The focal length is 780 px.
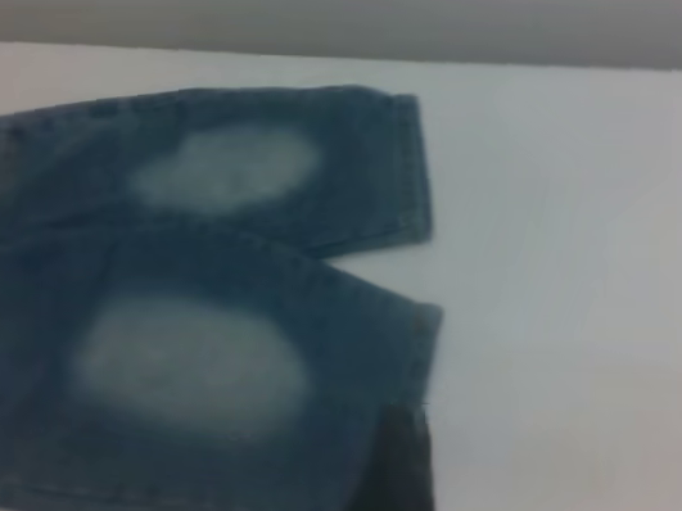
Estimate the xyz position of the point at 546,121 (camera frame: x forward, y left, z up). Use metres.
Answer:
(0.664, -0.174, 0.114)

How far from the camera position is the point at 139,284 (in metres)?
0.575

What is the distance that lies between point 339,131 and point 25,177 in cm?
26.4

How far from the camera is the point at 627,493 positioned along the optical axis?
456mm

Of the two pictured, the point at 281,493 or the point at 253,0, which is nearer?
the point at 281,493

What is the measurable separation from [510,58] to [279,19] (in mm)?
240

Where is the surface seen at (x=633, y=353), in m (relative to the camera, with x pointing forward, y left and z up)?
(0.514, -0.190, -0.064)

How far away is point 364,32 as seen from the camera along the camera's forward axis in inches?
31.65

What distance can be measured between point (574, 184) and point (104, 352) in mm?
374

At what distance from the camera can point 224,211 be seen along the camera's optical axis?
0.614m

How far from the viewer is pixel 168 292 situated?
0.569 meters

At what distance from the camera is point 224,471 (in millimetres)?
479

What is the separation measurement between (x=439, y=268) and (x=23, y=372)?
11.73 inches

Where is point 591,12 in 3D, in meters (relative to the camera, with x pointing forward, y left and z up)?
(0.747, -0.238, 0.232)

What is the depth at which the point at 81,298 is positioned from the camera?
1.870ft

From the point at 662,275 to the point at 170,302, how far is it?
34.8 centimetres

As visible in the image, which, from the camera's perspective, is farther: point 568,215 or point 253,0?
point 253,0

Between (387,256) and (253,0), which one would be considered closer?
(387,256)

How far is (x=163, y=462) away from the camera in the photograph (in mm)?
483

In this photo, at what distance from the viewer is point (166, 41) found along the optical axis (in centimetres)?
85.4

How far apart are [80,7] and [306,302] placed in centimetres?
48.6
